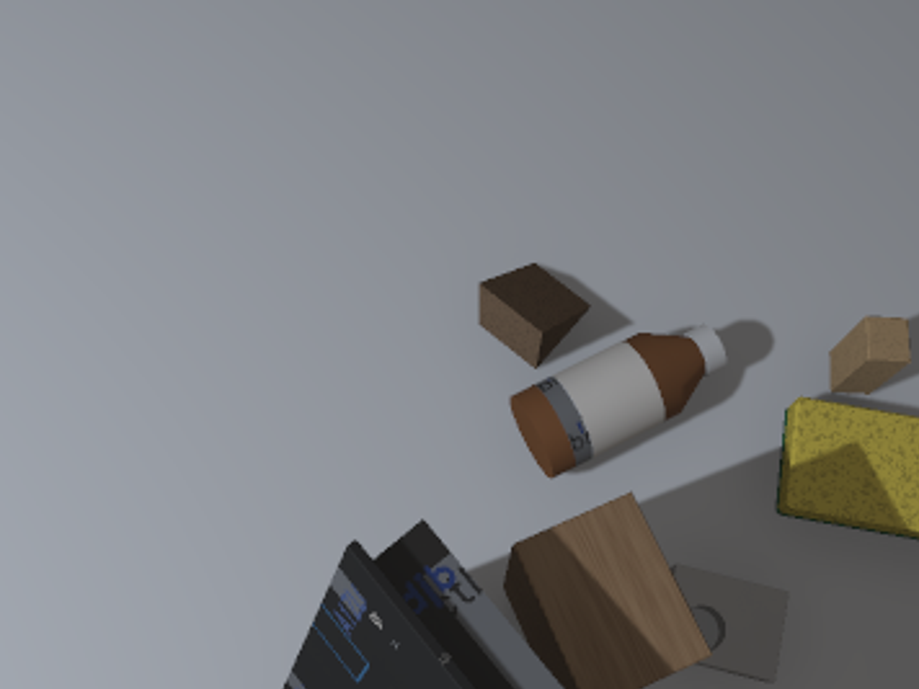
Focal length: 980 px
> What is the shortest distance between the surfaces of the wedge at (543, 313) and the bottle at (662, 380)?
0.6 inches
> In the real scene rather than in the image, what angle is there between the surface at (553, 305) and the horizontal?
49 deg
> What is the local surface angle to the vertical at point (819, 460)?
90 deg
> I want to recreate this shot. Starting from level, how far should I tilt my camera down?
70 deg
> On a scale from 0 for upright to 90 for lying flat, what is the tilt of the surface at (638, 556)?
90 deg
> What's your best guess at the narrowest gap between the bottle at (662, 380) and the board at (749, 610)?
3.1 inches
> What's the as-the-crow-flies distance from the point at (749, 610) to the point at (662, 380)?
5.6 inches
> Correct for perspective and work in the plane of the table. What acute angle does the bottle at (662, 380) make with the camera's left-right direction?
27 deg
